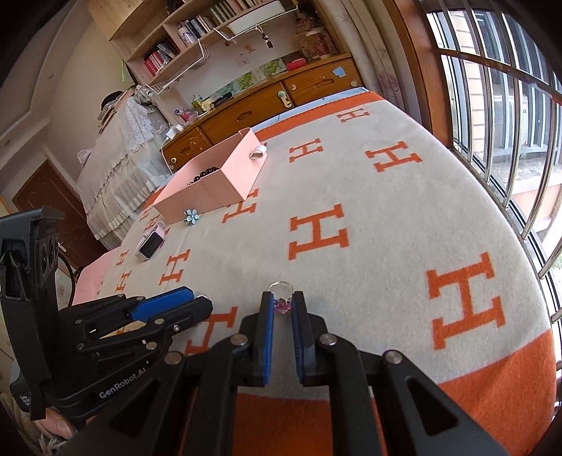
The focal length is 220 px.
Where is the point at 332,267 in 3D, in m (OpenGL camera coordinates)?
(0.033, -0.017, -0.137)

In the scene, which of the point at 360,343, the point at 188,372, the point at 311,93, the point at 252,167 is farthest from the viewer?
the point at 311,93

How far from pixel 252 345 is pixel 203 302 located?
0.303 feet

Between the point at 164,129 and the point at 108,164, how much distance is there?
58.1 cm

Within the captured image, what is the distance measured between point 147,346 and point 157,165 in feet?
4.75

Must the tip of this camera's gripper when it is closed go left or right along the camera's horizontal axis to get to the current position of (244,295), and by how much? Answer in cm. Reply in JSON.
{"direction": "left", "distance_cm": 2.9}

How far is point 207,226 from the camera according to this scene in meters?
0.25

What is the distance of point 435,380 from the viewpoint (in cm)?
6.6

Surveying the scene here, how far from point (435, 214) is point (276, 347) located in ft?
0.45

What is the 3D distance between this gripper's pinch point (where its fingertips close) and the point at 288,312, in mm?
9

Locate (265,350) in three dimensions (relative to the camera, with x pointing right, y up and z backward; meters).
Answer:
(-0.006, -0.040, -0.073)

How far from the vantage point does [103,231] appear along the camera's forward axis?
65.68 inches

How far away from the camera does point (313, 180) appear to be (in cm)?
20.9

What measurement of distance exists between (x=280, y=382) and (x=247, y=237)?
132 mm

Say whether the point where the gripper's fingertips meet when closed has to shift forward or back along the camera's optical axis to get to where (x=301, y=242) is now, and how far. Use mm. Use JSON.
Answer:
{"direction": "forward", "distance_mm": 35}

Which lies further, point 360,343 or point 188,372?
point 360,343

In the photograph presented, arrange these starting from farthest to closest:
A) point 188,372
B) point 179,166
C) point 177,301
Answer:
point 179,166 → point 177,301 → point 188,372

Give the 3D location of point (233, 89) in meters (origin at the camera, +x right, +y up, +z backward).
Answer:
(-0.344, 1.094, -1.229)

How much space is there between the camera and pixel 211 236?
233 mm

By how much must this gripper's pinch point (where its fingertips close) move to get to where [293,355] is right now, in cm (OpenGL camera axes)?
(0.6, -2.9, 1.8)

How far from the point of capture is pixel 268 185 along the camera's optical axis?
246 millimetres

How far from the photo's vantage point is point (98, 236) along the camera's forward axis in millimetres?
1758

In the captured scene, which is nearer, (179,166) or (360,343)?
(360,343)

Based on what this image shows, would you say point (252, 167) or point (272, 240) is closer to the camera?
point (272, 240)

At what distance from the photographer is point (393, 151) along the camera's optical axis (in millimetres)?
182

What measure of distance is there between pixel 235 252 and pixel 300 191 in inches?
3.37

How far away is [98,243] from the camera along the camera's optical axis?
2089 mm
